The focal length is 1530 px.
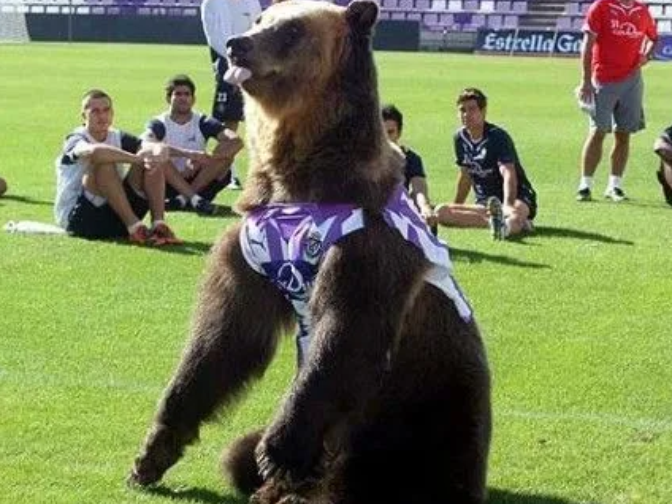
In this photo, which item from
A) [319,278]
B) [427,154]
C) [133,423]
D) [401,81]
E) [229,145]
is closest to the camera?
[319,278]

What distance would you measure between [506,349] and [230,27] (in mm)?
7428

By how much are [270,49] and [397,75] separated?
30.0m

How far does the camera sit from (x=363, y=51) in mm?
4711

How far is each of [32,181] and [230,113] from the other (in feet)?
7.02

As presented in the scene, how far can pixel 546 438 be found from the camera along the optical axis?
6.27 m

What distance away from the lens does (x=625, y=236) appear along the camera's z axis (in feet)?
40.2

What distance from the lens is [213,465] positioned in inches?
224

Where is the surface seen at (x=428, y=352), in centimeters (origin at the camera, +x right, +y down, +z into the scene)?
(29, 32, 490)

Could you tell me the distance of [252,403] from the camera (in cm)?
669

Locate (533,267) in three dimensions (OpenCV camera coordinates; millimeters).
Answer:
(1349, 103, 10563)

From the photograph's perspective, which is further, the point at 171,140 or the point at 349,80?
the point at 171,140

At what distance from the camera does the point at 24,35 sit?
5351 centimetres

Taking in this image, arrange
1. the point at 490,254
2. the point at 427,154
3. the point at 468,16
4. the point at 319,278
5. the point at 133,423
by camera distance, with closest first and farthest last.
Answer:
the point at 319,278, the point at 133,423, the point at 490,254, the point at 427,154, the point at 468,16

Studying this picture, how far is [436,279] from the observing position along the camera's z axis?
4.86 metres

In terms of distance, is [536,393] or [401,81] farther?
[401,81]

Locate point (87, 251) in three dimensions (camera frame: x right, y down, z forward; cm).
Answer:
(-175, -1, 1074)

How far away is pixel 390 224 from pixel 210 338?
2.56ft

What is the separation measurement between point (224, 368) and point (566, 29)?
48739mm

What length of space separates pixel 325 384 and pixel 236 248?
0.69 m

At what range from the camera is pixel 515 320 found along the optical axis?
8729mm

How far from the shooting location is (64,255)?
1053 centimetres

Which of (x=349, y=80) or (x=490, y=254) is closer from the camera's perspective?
(x=349, y=80)
